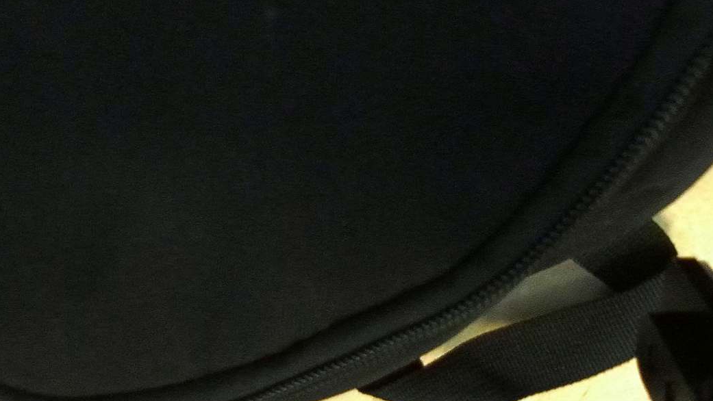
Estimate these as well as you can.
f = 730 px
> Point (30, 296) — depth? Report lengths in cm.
about 20.6cm
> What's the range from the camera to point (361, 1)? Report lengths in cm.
about 14.0cm
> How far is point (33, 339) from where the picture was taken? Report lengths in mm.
about 207mm
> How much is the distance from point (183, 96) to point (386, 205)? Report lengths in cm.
about 5.5cm
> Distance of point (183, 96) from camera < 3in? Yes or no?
no
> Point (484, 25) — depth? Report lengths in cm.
about 13.1cm
